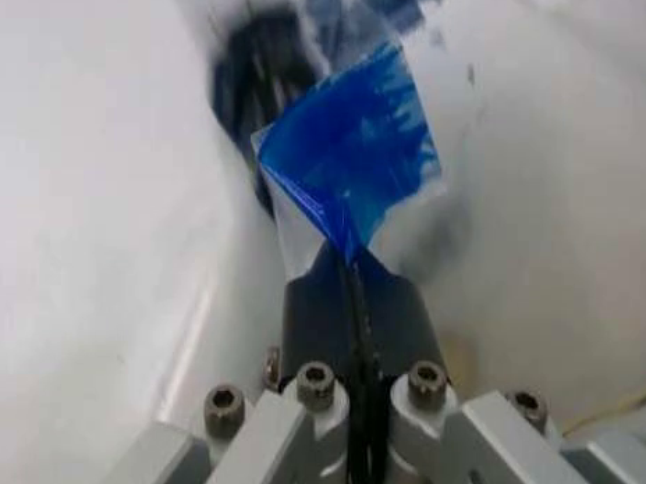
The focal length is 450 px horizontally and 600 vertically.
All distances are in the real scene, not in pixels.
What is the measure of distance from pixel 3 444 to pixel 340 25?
0.25 meters

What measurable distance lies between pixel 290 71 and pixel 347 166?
4.92 inches

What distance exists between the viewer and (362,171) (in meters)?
0.13

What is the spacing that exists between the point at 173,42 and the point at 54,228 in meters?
0.09

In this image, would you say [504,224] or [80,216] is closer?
[80,216]

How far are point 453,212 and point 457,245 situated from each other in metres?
0.02

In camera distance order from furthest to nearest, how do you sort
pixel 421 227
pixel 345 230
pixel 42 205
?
1. pixel 421 227
2. pixel 42 205
3. pixel 345 230

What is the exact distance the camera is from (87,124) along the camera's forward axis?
20.8 cm

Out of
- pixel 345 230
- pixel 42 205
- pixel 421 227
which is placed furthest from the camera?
pixel 421 227

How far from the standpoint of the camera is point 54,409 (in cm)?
23.5

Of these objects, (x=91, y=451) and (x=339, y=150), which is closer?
(x=339, y=150)

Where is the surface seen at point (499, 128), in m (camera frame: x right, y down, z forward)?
(0.110, -0.053, 0.291)

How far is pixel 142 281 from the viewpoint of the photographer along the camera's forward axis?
24.1cm

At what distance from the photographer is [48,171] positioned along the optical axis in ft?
0.67

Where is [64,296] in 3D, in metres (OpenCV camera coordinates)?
(-0.132, 0.021, 0.223)

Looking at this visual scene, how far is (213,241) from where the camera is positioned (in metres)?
0.25

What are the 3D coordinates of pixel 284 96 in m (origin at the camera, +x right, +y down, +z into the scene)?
(-0.020, -0.057, 0.238)

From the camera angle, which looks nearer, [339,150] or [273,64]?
[339,150]

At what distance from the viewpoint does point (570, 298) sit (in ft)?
1.15

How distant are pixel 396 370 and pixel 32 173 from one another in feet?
0.62

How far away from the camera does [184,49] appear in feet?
0.73

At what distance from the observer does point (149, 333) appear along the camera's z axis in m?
0.25

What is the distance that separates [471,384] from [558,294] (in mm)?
83
